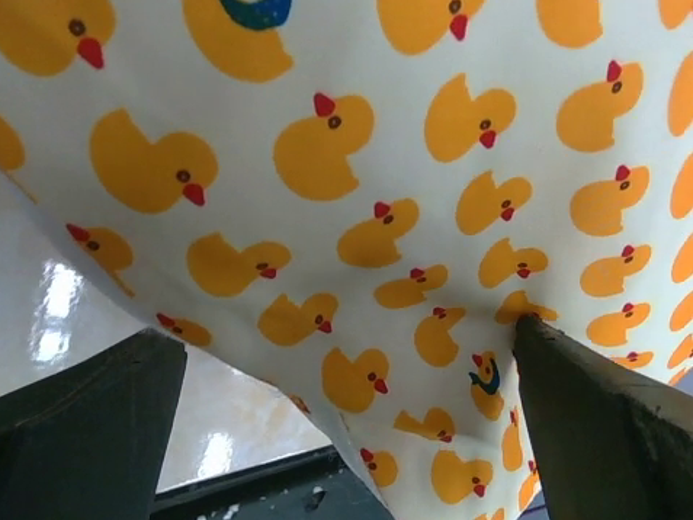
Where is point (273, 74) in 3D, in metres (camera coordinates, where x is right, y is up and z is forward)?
(-0.013, 0.034, 0.103)

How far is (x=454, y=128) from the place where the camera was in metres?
0.12

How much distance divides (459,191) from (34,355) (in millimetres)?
151

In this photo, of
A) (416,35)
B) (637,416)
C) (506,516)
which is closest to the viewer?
(637,416)

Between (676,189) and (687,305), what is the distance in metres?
0.04

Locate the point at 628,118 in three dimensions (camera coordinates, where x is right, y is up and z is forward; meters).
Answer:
(0.064, 0.032, 0.129)

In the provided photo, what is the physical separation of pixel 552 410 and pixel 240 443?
0.19m

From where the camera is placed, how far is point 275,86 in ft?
0.34

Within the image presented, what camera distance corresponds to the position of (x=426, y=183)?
0.395ft

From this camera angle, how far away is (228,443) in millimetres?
270

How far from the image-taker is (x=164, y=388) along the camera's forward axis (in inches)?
5.24

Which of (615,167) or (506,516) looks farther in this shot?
(506,516)

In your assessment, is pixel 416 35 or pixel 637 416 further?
pixel 416 35

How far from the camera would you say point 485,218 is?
0.13m

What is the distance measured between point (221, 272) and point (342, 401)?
50mm

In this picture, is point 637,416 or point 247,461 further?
point 247,461

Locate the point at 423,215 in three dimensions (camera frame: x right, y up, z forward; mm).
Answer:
(17, 10, 124)

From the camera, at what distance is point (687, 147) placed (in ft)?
0.46

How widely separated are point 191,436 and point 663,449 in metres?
0.21

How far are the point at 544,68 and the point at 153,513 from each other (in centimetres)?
23.8

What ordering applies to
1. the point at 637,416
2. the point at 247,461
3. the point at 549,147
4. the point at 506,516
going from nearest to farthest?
the point at 637,416
the point at 549,147
the point at 506,516
the point at 247,461

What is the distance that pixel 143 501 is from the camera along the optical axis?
0.391 ft

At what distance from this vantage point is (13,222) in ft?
0.56
